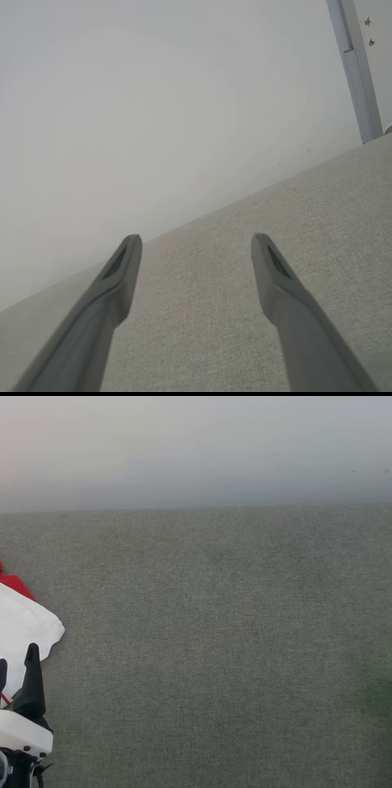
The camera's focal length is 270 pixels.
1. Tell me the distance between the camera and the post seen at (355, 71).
483 mm
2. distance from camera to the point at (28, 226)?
609 mm
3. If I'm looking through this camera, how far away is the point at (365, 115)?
520 mm
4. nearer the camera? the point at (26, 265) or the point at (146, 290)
the point at (146, 290)
